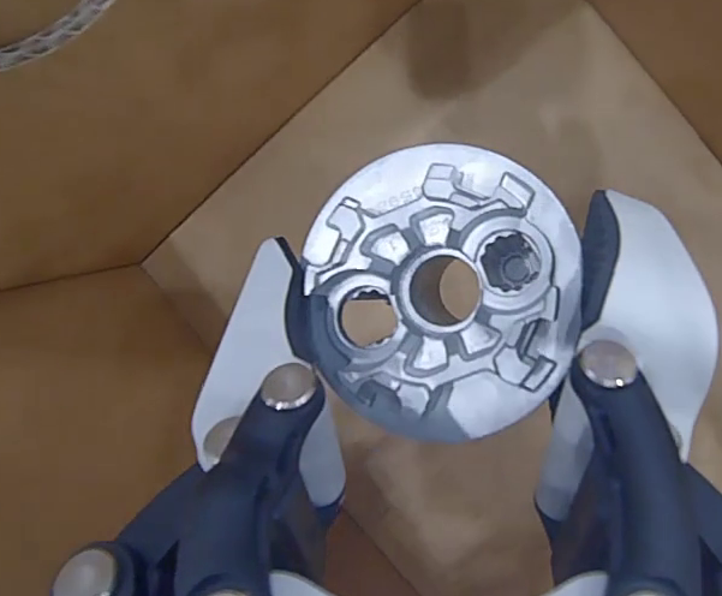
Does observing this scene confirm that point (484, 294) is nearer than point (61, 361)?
Yes

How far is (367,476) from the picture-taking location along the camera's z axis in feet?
0.914

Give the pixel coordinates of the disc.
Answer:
(437, 309)

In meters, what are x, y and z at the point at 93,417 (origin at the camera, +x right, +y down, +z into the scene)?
(-0.089, 0.041, 0.223)

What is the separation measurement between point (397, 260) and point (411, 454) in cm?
17.2

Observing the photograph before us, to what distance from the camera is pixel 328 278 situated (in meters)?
0.121

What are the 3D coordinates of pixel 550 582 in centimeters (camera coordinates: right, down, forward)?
(8.4, 12.8, 26.7)

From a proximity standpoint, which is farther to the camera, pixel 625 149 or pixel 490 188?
pixel 625 149

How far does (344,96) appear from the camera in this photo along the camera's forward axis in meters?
0.249

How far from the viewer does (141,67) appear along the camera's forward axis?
16.4 cm

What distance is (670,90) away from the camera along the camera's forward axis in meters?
0.203

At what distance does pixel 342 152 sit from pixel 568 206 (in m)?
0.099

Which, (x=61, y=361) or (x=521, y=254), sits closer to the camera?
(x=521, y=254)

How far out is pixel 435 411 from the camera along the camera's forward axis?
118 millimetres

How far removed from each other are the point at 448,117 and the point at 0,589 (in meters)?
0.201

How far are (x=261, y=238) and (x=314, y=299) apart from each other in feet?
0.498

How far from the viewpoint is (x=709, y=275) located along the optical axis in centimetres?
22.1

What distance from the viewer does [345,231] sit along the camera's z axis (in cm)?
12.1
